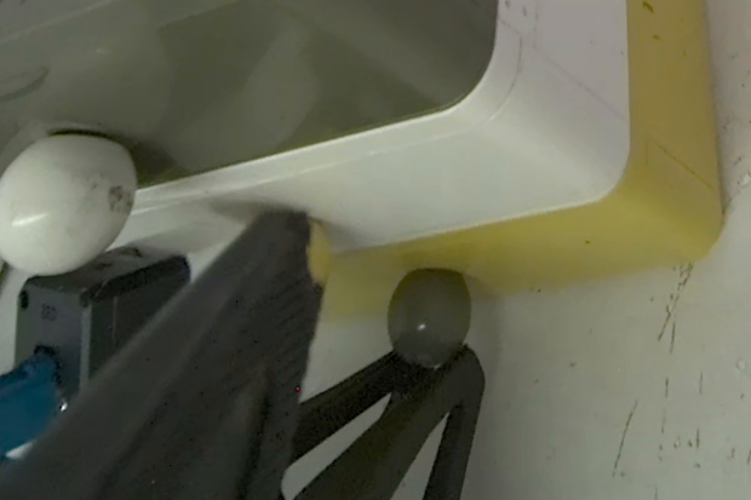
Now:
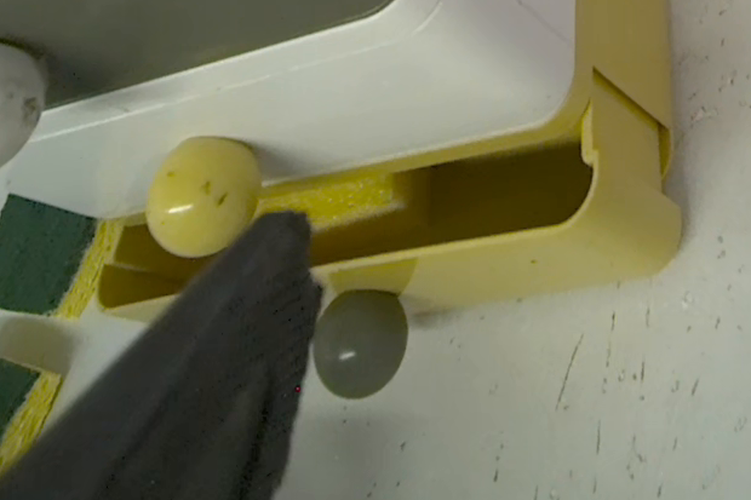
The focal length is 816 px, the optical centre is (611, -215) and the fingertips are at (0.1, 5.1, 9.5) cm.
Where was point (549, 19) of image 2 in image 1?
[606, 98]
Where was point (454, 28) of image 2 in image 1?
[524, 114]
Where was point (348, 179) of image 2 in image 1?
[417, 246]
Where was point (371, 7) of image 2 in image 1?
[449, 100]
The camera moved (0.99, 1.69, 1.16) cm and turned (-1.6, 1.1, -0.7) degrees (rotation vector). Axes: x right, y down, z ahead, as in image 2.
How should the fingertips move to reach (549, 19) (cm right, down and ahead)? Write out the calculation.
Same point in image 1: (606, 98)
Lens distortion: small, but non-square pixels can throw off triangulation
Estimated depth ≈ 22.5 cm
Right of the camera ≈ -1.7 cm
Down from the camera ≈ 6.0 cm
Offset = (right, down, depth) - fingertips = (-1.7, 6.0, 22.5) - (0.1, 5.1, 9.5) = (-1.8, 0.9, 13.0) cm
Between the fingers? no
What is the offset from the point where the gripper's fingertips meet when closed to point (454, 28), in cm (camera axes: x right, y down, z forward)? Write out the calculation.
Same point in image 1: (524, 114)
Lens distortion: small, but non-square pixels can throw off triangulation
Estimated depth ≈ 19.0 cm
Right of the camera ≈ -3.6 cm
Down from the camera ≈ 5.3 cm
Offset = (right, down, depth) - fingertips = (-3.6, 5.3, 19.0) - (0.1, 5.1, 9.5) = (-3.7, 0.2, 9.5) cm
Between the fingers? no
